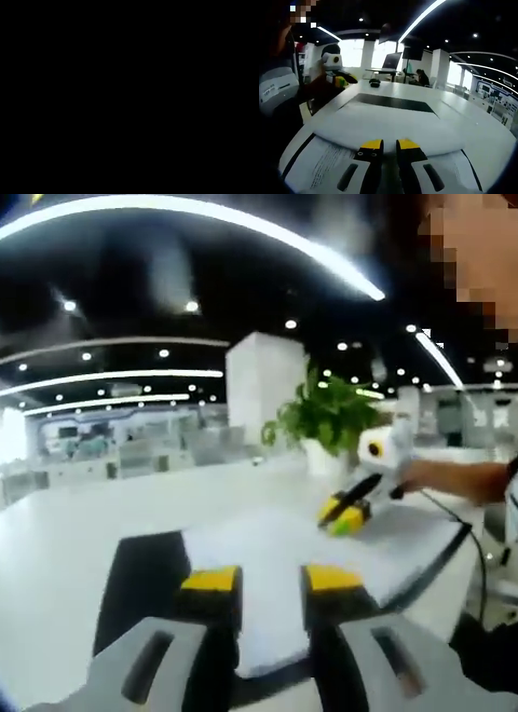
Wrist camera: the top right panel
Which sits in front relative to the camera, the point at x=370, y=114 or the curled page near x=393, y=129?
The curled page near x=393, y=129.

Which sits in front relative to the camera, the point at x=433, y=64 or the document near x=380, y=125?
The document near x=380, y=125.

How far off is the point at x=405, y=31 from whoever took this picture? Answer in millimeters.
Around 2421 mm.

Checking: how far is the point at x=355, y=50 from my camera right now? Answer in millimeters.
Around 3870 mm.

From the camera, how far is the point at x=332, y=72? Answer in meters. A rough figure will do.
Around 0.26 m.

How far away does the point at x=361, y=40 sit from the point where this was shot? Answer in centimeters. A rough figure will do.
Around 368 cm.

